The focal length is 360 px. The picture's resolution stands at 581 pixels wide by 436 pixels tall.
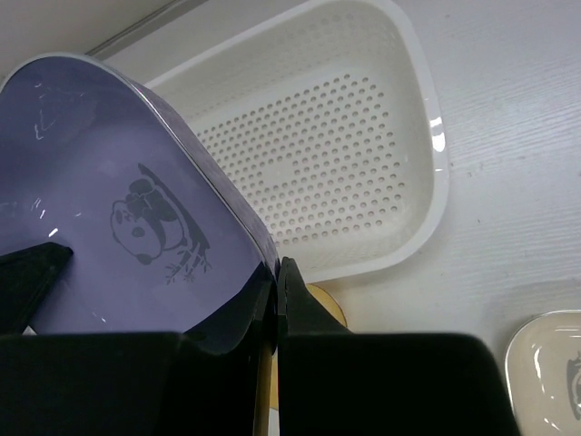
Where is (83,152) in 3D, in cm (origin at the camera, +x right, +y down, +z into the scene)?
(-9.7, -3.2, 16.5)

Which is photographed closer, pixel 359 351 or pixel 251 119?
pixel 359 351

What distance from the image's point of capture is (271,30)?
33.1 cm

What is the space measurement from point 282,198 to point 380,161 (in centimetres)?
11.6

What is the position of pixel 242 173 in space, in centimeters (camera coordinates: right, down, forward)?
(-5.9, -5.7, 43.3)

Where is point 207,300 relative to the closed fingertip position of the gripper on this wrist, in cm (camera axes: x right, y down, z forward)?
(-3.5, 1.9, 2.2)

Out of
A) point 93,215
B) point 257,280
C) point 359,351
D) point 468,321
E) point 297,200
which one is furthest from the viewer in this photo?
point 297,200

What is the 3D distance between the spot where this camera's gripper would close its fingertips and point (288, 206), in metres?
0.263

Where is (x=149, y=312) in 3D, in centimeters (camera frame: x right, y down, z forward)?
(-7.3, 4.7, 18.2)

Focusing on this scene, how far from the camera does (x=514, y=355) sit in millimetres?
315

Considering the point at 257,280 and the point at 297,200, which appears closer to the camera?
the point at 257,280

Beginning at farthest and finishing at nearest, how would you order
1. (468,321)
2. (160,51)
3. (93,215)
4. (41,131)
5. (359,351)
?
(160,51) → (468,321) → (93,215) → (41,131) → (359,351)

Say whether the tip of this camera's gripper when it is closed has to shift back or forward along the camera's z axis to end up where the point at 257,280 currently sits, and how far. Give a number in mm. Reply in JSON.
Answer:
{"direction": "back", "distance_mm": 33}

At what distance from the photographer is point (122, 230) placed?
17.6 centimetres

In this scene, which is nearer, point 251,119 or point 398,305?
point 398,305

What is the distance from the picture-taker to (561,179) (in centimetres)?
30.4

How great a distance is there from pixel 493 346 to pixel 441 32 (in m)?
0.301

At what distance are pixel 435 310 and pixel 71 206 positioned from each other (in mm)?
315

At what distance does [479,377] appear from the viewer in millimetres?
31

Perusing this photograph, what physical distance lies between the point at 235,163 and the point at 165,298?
0.282 m

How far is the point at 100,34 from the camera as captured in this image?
0.537m

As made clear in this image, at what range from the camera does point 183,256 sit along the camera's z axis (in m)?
0.169

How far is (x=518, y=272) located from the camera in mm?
317

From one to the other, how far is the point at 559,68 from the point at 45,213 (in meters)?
0.398

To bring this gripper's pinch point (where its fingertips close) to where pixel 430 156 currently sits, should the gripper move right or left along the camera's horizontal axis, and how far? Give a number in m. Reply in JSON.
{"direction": "right", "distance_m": 0.112}

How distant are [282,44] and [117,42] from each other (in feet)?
1.084

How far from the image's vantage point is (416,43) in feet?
0.899
